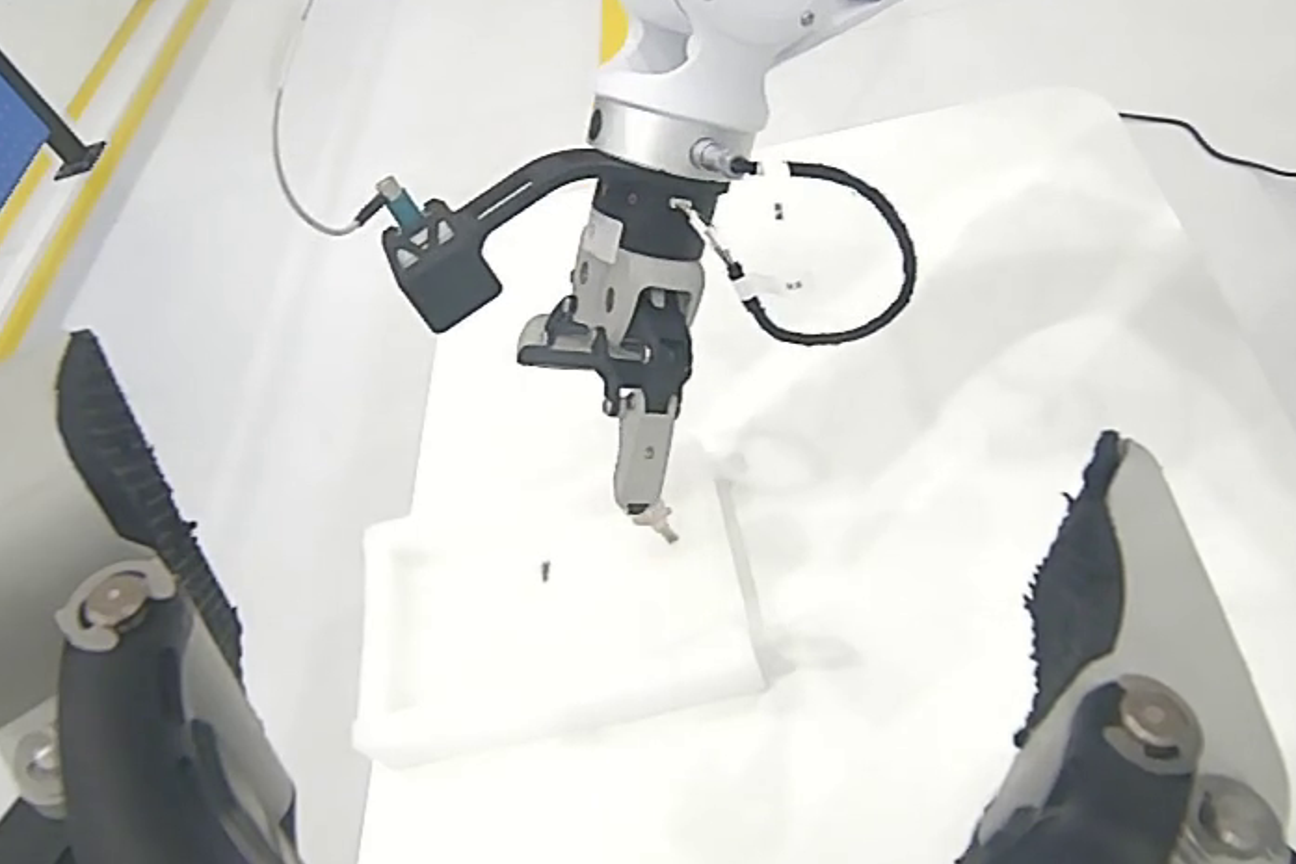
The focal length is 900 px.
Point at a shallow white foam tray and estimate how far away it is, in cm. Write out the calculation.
Position in the image: (553, 625)
Edges: (362, 651), (744, 566)
Apparent size = sqrt((744 - 362)**2 + (651 - 566)**2) = 391 px
Physical size ~ 25.6 cm
Distance from the camera = focal length * physical size / apparent size = 900 * 25.6 / 391 = 58.9 cm
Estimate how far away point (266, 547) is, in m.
1.573
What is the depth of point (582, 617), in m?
0.585
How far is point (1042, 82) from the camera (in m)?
1.694
